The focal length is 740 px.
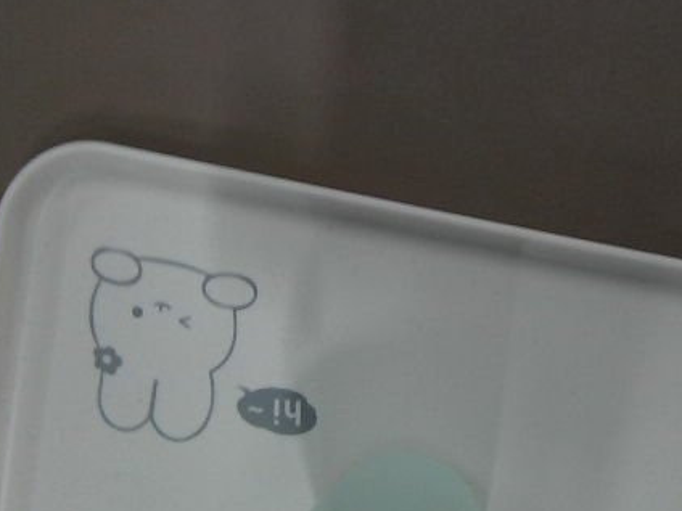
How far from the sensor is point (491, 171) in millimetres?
232

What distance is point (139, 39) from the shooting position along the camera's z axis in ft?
0.796

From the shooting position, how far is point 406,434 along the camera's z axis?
0.247 metres

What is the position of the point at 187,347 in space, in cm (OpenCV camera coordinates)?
(-5.1, 3.1, 25.4)

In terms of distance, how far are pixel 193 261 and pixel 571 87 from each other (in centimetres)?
13.3

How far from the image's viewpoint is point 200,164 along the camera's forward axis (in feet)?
0.791

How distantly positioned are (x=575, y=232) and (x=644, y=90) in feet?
0.160

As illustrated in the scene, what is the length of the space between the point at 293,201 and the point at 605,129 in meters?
0.101

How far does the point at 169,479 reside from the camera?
10.34 inches

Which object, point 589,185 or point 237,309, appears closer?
point 589,185

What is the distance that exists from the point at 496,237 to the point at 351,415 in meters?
0.076

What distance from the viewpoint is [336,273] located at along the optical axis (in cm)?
24.1

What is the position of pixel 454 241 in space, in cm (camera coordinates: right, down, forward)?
(3.6, -0.4, 23.3)

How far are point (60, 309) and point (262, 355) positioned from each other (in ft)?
0.229

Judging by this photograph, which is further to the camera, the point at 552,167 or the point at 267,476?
the point at 267,476

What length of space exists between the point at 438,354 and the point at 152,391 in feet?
0.319

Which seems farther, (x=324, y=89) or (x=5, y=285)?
(x=5, y=285)

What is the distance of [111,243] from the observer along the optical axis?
0.823 feet

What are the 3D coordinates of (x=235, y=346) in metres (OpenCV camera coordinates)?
(-0.035, 0.030, 0.251)

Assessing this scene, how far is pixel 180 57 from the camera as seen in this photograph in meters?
0.242

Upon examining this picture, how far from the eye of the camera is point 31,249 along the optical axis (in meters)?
0.254
